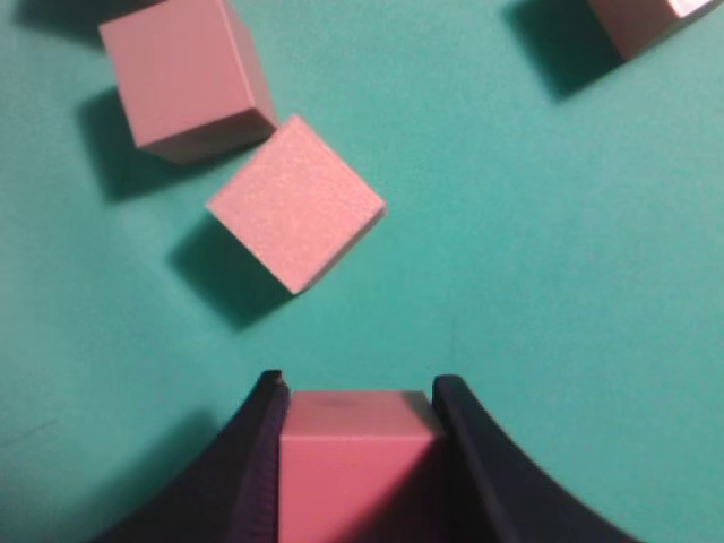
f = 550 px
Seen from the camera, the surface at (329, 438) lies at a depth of 0.098 metres.
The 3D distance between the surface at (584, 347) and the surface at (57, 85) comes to 0.172 metres.
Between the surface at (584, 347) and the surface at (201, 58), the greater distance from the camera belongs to the surface at (584, 347).
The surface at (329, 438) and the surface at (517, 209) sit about 0.090 metres from each other.
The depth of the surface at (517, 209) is 0.158 metres.
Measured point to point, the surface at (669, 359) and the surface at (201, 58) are 0.147 metres apart.
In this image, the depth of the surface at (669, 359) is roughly 0.156 metres.
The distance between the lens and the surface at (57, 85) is 0.167 metres.
